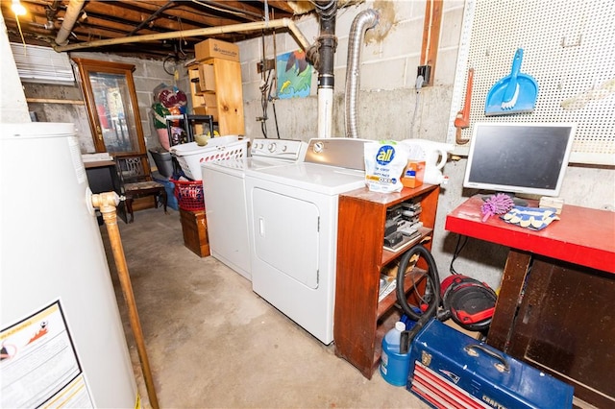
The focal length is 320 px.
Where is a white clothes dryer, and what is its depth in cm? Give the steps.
Pixel: (301, 230)
Opposite edges: (289, 317), (314, 140)
Span in pixels = √((314 − 289)² + (317 − 140)²) = 179 px
Actual span ≈ 91.9 cm
Distance = focal length × actual span ÷ span in pixels = 320 × 91.9 ÷ 179 = 164.3 cm
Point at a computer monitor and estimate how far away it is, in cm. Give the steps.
Pixel: (519, 157)
Opposite edges: (467, 163), (569, 152)
Span in pixels = √((569 − 467)² + (163 − 152)²) = 103 px
Actual span ≈ 45.8 cm
Distance = focal length × actual span ÷ span in pixels = 320 × 45.8 ÷ 103 = 142.3 cm
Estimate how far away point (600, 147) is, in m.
1.36
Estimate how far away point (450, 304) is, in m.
1.67
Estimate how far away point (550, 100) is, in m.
1.44
